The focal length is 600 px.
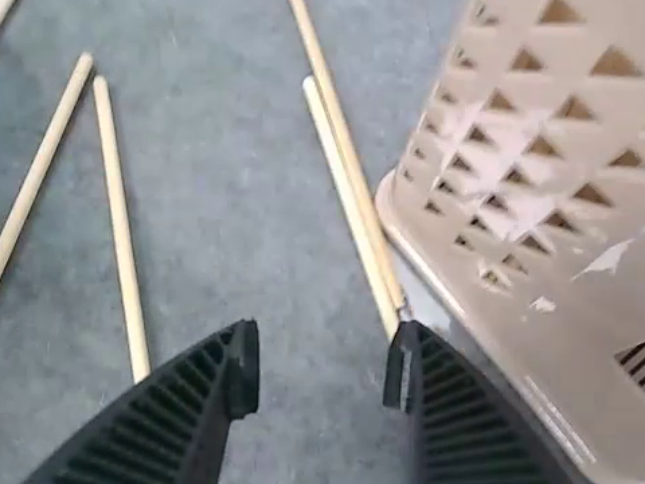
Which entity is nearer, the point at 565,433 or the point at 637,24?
the point at 637,24

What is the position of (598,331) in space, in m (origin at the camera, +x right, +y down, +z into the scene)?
(0.076, 0.024, 0.170)

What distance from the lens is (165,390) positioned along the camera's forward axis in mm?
100

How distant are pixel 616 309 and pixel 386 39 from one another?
0.551 ft

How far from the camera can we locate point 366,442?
21.2cm

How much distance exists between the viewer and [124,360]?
211mm

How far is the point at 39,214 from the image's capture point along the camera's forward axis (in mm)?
225

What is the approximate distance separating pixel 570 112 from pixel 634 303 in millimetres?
51

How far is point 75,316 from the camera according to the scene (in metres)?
0.214

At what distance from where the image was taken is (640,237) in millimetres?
137

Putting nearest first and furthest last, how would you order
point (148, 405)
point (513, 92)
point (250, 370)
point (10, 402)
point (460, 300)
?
point (148, 405) < point (250, 370) < point (513, 92) < point (10, 402) < point (460, 300)

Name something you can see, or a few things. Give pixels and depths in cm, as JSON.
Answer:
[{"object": "basket", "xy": [575, 166], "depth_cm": 14.2}]

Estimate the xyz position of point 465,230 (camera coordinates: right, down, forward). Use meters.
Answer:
(0.047, -0.004, 0.202)

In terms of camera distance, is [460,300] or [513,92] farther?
[460,300]

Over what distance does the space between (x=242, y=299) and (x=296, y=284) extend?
0.021 m

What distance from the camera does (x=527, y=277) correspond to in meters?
0.186

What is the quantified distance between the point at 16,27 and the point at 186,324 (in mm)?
150

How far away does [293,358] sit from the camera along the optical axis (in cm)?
21.9
